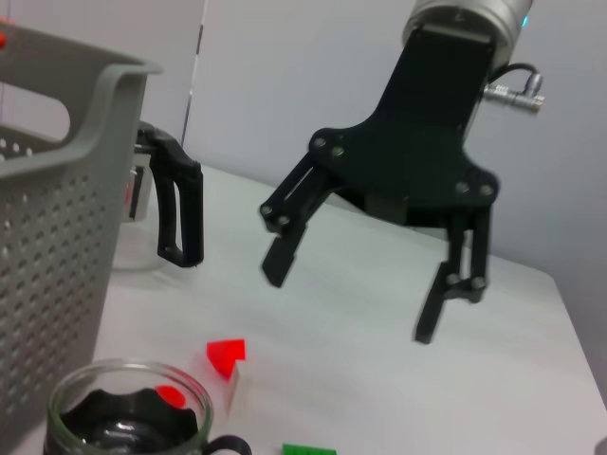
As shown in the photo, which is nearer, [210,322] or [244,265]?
[210,322]

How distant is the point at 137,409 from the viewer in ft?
0.973

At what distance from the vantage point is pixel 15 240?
235 mm

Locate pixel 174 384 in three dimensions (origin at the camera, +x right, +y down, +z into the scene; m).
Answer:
(-0.065, 0.080, 0.305)

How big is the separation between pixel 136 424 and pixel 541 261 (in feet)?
2.327

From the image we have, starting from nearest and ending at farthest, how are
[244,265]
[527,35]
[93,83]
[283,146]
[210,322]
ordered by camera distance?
1. [93,83]
2. [210,322]
3. [244,265]
4. [527,35]
5. [283,146]

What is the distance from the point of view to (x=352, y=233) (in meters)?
0.770

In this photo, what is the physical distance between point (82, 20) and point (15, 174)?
77.6cm

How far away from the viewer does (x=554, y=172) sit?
81.3 centimetres

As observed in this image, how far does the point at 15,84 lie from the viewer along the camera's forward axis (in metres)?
0.358

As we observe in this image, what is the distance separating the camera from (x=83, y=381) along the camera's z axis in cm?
28.9

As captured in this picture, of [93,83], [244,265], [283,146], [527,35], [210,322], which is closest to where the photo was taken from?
[93,83]

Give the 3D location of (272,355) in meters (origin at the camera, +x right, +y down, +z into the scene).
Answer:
(-0.019, 0.094, 0.438)

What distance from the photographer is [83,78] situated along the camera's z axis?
33.9 centimetres

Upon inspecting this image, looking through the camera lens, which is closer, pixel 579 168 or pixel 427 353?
pixel 427 353

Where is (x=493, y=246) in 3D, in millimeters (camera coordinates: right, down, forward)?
(291, 23, 861)

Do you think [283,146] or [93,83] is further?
[283,146]

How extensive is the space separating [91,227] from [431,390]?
0.287 m

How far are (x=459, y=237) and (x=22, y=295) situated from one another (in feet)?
0.659

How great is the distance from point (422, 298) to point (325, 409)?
0.861 feet

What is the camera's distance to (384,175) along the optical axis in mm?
278

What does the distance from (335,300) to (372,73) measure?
41.3 cm

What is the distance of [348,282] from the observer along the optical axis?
61.0 centimetres
